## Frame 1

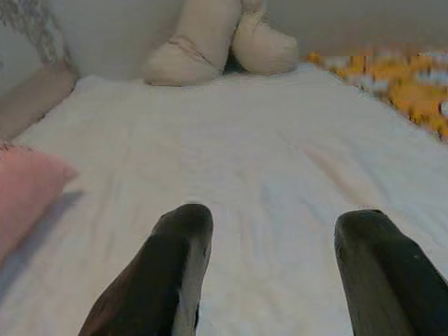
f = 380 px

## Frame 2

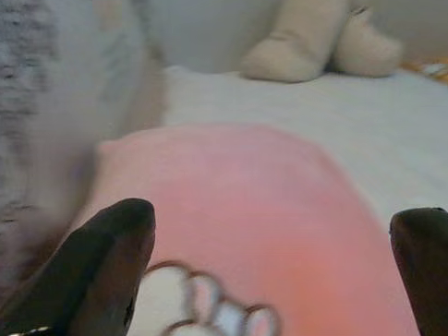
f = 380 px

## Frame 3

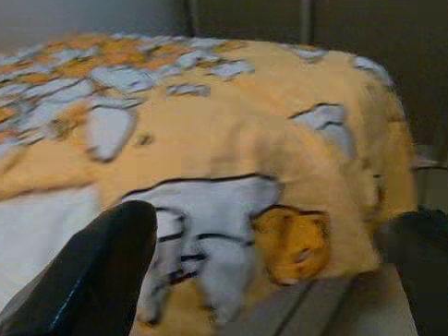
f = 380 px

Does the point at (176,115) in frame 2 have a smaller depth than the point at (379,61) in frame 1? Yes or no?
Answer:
yes
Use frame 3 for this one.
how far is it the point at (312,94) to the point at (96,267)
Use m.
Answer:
0.685 m
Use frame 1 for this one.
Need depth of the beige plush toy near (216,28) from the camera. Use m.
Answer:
1.124 m
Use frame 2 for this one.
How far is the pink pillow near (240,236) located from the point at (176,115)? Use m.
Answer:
0.647 m
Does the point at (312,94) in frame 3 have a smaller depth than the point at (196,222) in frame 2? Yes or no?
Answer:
no
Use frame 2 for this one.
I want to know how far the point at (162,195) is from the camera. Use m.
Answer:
0.232 m
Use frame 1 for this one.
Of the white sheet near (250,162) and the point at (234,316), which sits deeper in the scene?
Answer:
the white sheet near (250,162)
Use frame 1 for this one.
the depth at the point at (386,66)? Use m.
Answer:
1.096 m
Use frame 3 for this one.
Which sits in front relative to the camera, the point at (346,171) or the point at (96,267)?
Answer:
the point at (96,267)
